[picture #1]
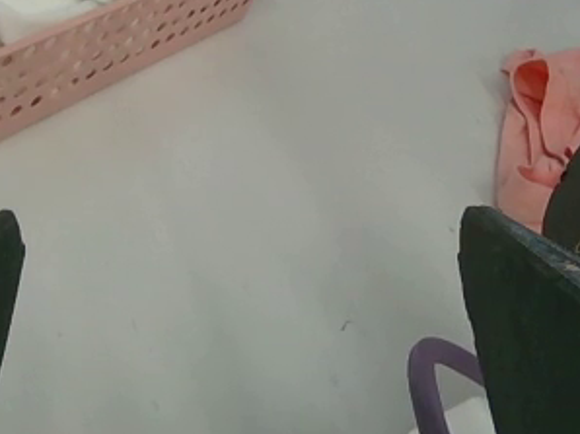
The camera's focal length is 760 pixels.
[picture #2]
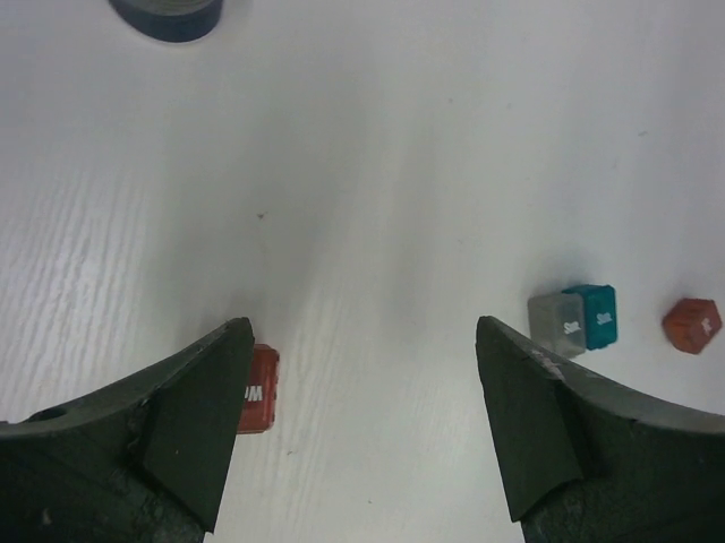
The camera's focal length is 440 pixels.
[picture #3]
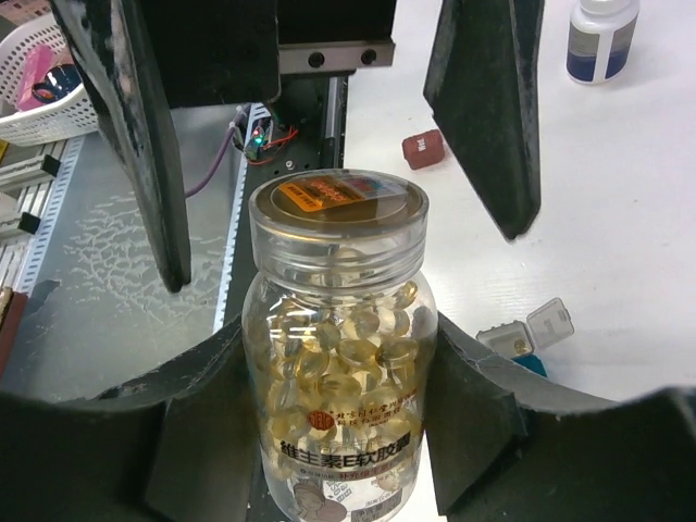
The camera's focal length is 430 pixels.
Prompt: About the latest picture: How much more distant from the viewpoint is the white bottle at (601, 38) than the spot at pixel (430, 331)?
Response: 25.3 cm

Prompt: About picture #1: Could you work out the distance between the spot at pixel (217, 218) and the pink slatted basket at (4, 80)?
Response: 14.6 cm

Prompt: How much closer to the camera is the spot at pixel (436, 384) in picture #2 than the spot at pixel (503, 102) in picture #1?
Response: 39.2 cm

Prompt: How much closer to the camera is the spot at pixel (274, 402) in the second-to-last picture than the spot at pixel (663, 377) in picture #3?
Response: 9.5 cm

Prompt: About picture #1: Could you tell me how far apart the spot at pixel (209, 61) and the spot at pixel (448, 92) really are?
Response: 21.1 cm

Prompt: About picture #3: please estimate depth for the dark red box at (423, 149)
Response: 41.6 cm

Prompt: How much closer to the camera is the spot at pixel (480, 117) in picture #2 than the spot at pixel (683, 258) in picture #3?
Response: 5.8 cm

